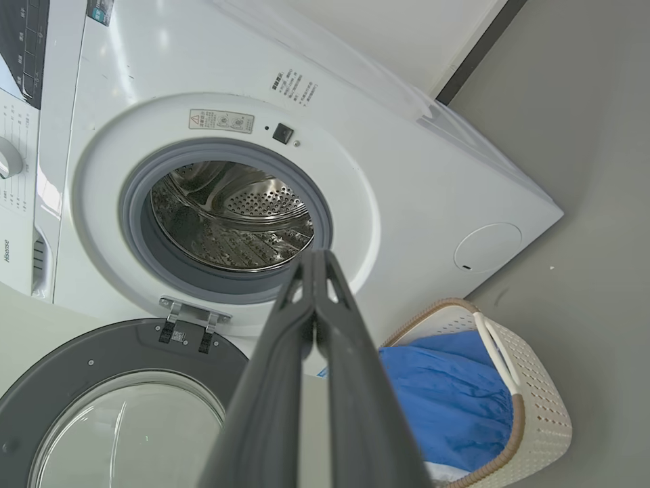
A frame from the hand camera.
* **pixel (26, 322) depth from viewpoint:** 109.7 centimeters.
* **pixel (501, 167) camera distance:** 50.2 centimeters.
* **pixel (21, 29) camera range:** 33.4 centimeters.
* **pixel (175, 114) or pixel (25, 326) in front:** Pixel (175, 114).
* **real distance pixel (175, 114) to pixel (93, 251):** 30.2 centimeters.
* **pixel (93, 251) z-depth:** 54.8 centimeters.
